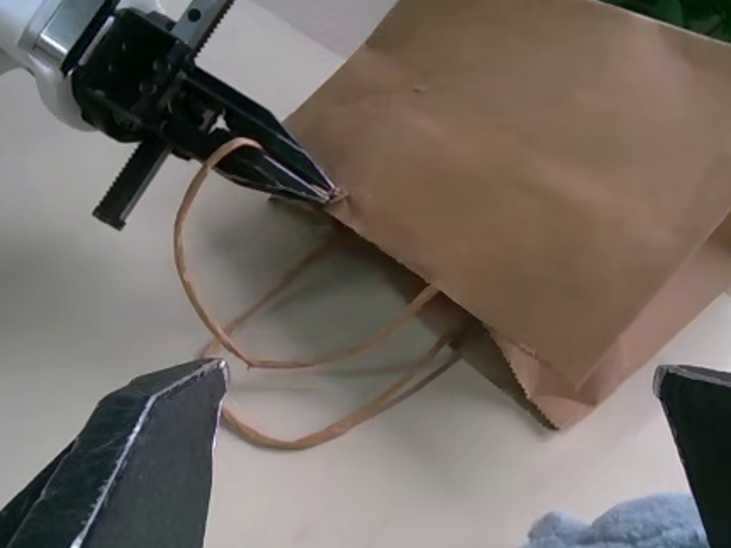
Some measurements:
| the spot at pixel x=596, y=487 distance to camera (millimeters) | 235 |
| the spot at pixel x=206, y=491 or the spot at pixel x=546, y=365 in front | spot at pixel x=206, y=491 |
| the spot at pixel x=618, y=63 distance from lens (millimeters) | 283 |
